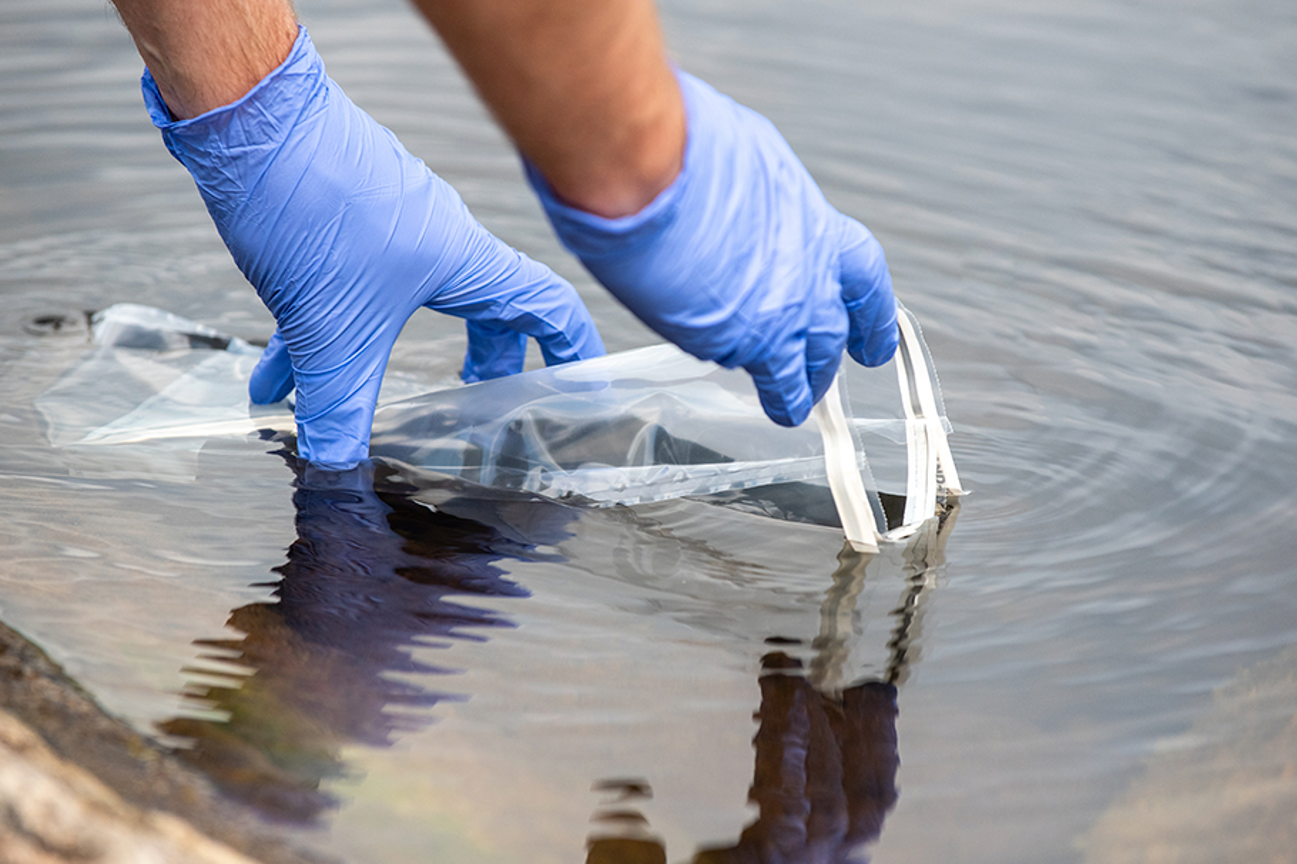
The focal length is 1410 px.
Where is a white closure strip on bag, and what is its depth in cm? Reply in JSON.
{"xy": [915, 451], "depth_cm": 62.4}
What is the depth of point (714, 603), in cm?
59.6
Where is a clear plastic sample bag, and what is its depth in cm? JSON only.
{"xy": [550, 425], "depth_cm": 66.4}
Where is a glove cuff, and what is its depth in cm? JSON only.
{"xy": [241, 111], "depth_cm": 62.5}
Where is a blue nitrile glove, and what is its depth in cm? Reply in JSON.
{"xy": [354, 253], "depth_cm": 65.7}
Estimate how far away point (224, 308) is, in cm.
86.4
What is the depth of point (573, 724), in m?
0.53
